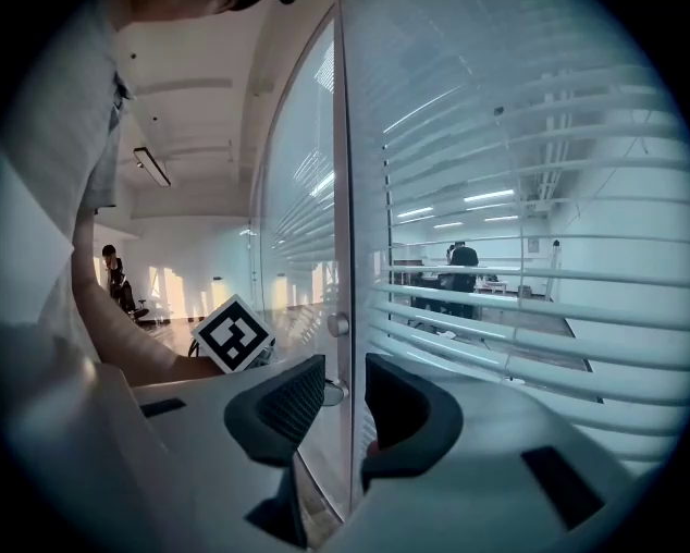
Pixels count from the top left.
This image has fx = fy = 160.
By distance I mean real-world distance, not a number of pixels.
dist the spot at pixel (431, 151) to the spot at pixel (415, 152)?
1.9 centimetres
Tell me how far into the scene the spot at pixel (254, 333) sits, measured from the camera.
15.0 centimetres
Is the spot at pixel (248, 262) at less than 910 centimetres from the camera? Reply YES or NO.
YES
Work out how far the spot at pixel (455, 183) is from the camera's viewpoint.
11.4 centimetres
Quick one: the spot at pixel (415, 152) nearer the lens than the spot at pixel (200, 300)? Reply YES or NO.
YES
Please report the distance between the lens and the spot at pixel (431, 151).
12.4 centimetres
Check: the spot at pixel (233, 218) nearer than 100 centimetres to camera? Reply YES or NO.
NO
